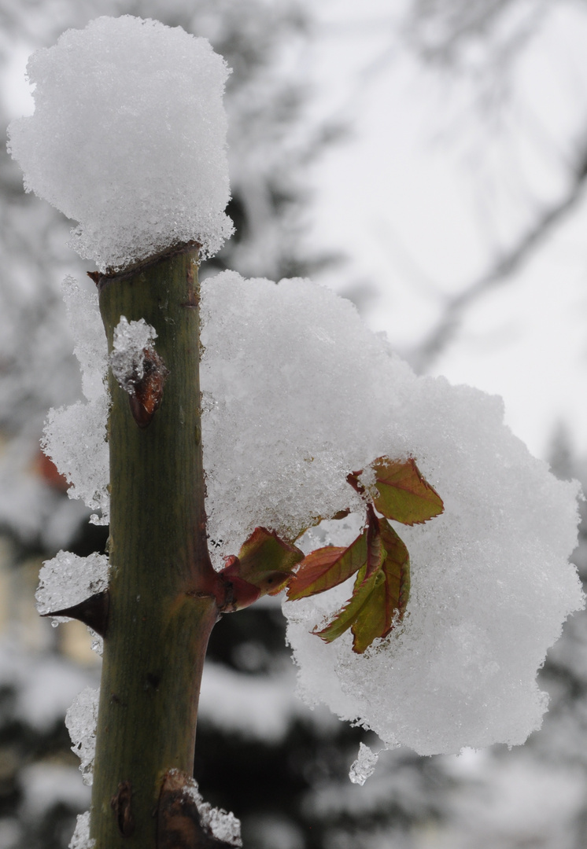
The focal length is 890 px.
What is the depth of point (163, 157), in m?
0.098
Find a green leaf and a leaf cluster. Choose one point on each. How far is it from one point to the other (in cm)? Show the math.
Green leaf: pixel (375, 591), depth: about 10.7 cm
Leaf cluster: pixel (351, 560), depth: about 10.9 cm
Gap across the image: about 0.4 cm
Depth gap = 10.9 - 10.7 = 0.2 cm
Straight-line distance = sqrt(gap across the image^2 + depth gap^2) = sqrt(0.4^2 + 0.2^2) = 0.4 cm
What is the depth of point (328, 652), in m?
0.119
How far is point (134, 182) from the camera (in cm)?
9.6
